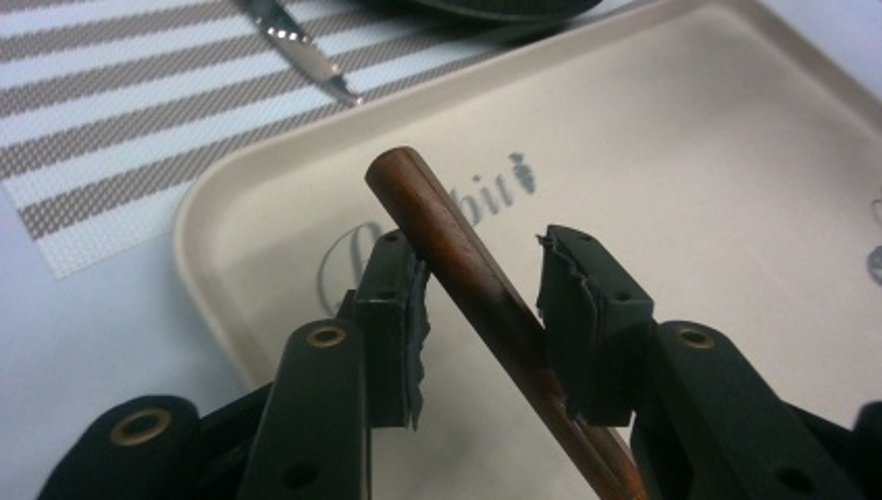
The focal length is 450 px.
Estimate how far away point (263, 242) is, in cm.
14.0
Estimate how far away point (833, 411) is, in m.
0.172
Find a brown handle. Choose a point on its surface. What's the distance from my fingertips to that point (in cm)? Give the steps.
Where the fingertips would meet: pixel (479, 280), depth ≈ 11.4 cm
Brown handle: pixel (464, 261), depth ≈ 9.0 cm
Forward = object depth − fingertip depth = 9.0 − 11.4 = -2.4 cm
Right of the fingertips ≈ -0.5 cm
Down from the fingertips ≈ -0.5 cm
Distance = √(forward² + right² + down²) = √((-2.4)² + (-0.5)² + (-0.5)²) = 2.5 cm
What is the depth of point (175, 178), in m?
0.145
